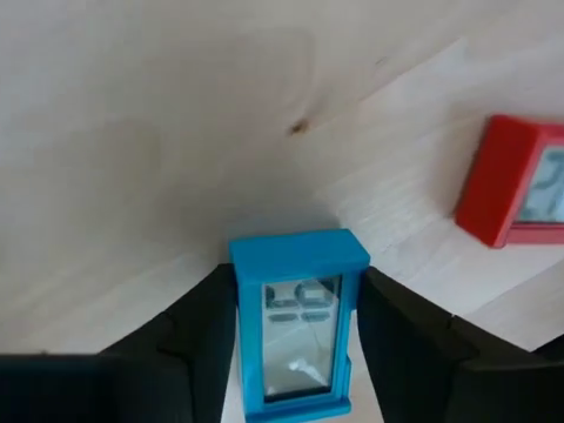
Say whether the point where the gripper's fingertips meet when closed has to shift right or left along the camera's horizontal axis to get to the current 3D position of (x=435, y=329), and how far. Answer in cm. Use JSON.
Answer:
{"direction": "right", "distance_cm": 2.4}

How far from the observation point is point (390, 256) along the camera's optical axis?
123 mm

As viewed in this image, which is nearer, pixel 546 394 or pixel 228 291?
pixel 546 394

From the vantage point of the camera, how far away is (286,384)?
0.381 ft

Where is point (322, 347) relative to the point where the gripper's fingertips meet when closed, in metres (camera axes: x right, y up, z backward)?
(0.009, -0.020, -0.003)

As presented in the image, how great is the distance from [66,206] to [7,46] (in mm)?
37

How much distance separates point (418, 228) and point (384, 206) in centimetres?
1.5

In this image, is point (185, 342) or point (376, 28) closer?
point (185, 342)

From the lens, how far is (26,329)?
0.335ft

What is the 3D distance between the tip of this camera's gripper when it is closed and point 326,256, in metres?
0.015

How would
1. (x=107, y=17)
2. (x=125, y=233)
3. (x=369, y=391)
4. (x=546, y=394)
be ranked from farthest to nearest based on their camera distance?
(x=369, y=391) > (x=125, y=233) > (x=107, y=17) > (x=546, y=394)

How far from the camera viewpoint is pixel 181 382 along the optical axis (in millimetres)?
55

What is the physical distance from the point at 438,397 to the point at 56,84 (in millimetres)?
96

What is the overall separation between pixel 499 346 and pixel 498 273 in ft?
0.275

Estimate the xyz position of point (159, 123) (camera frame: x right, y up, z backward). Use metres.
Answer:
(-0.029, 0.021, -0.089)

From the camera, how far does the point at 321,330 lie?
110mm

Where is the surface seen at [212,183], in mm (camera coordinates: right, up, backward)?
(-18, 7, -98)

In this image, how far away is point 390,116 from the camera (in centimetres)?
10.3

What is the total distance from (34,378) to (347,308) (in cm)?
8.5

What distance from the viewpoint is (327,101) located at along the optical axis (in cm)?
9.7

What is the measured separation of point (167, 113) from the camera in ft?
0.289

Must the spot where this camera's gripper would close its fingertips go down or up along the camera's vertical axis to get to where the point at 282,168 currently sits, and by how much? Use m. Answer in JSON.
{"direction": "up", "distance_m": 0.031}

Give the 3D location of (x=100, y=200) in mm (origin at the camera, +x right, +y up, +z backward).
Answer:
(-46, 3, -92)

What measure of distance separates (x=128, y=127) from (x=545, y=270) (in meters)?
0.149

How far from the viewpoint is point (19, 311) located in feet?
0.326

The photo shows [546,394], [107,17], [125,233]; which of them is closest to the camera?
[546,394]

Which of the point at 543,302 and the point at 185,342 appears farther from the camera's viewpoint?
the point at 543,302
